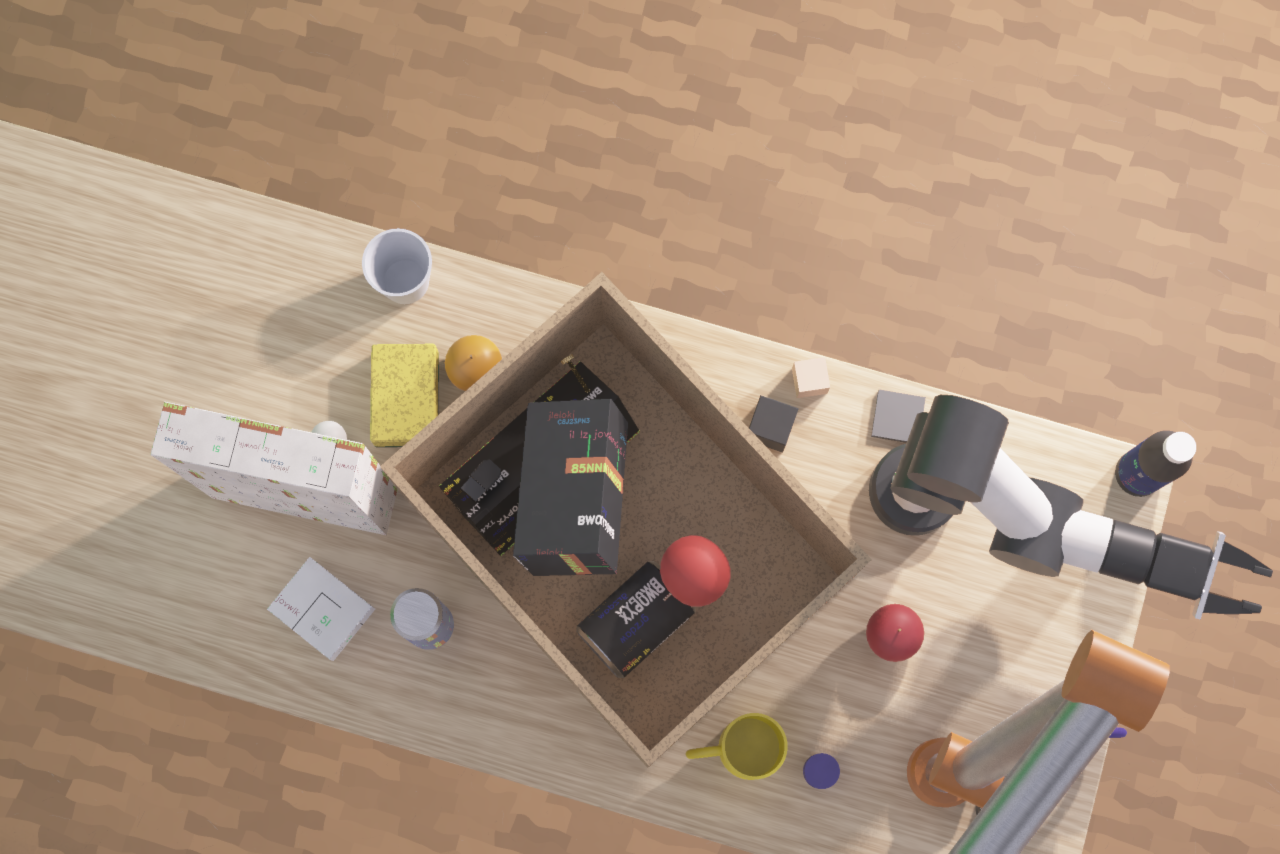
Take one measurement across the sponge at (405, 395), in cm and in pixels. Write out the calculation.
Actual size ~ 7.2 cm
Opposite edges: (371, 395), (438, 395)
Size in pixels = 438 - 371 = 67 px
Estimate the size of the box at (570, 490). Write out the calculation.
Actual size ~ 17.7 cm
Opposite edges: (564, 574), (577, 400)
Size in pixels = sqrt((577 - 564)**2 + (574 - 400)**2) = 174 px
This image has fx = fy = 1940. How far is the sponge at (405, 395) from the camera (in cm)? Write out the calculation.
Distance from the camera = focal length * actual size / size in pixels = 1940 * 7.2 / 67 = 208.5 cm
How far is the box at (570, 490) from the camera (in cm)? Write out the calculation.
Distance from the camera = focal length * actual size / size in pixels = 1940 * 17.7 / 174 = 197.3 cm
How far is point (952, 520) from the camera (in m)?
2.11
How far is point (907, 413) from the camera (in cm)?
212.1
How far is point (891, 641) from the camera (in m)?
2.03
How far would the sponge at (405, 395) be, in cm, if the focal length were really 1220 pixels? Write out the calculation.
Distance from the camera = focal length * actual size / size in pixels = 1220 * 7.2 / 67 = 131.1 cm
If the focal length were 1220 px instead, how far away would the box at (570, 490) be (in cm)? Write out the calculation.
Distance from the camera = focal length * actual size / size in pixels = 1220 * 17.7 / 174 = 124.1 cm
